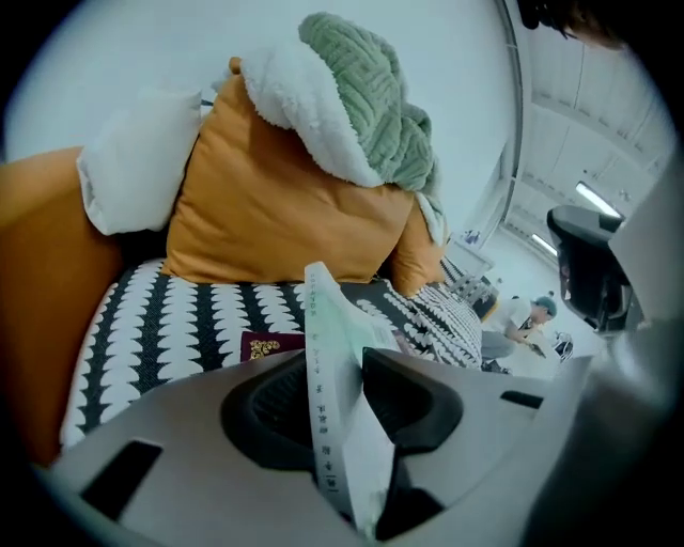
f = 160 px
Is the book at (322, 375) nearer than 0.04 m to the camera or not?
Answer:
No
Is pixel (199, 306) nearer than 0.1 m to the camera or not?
Answer:
No
Is pixel (420, 177) nearer than 0.5 m to the camera or not?
Answer:
Yes
Is pixel (360, 180) nearer than 0.1 m to the camera or not?
Answer:
No
